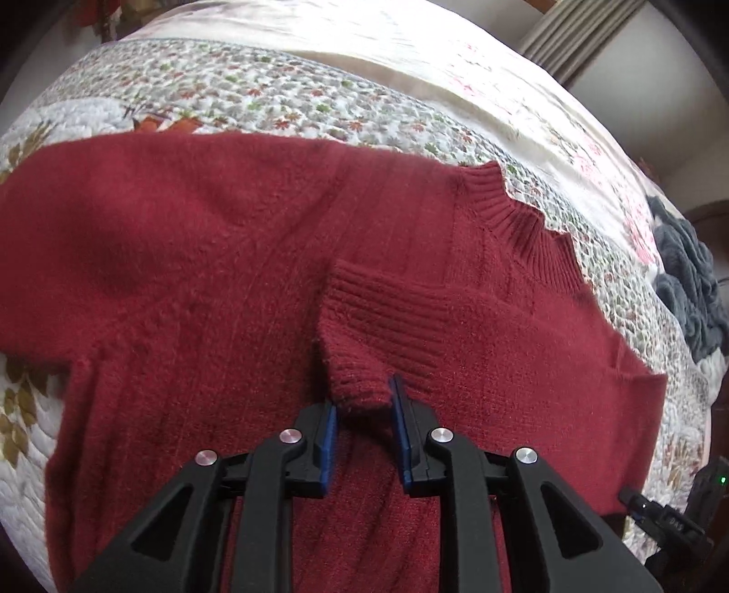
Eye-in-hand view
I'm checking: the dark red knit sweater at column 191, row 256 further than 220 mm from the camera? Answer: No
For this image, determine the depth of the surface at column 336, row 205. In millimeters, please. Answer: Approximately 148 mm
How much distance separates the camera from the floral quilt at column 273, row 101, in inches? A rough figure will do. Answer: Approximately 7 in
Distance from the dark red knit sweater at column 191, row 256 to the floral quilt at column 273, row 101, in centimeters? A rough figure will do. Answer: Approximately 16 cm
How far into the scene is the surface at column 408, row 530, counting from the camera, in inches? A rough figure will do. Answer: Approximately 4 in
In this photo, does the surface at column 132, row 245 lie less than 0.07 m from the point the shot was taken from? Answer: No
